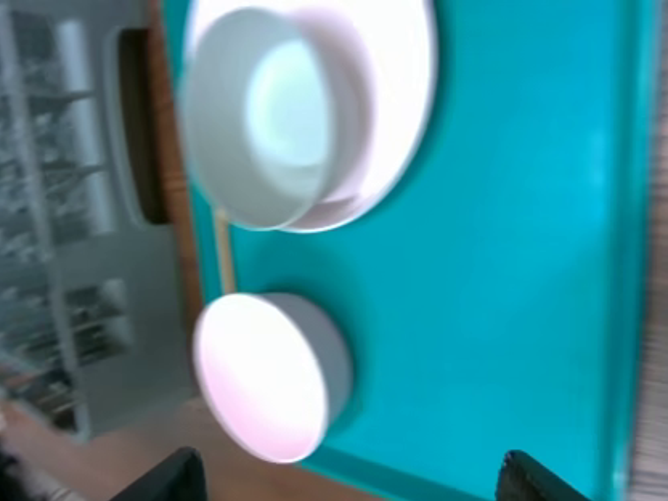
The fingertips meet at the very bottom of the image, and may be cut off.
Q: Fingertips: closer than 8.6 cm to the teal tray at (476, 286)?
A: No.
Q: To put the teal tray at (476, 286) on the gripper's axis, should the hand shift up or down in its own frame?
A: Down.
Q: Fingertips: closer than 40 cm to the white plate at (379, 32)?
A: Yes.
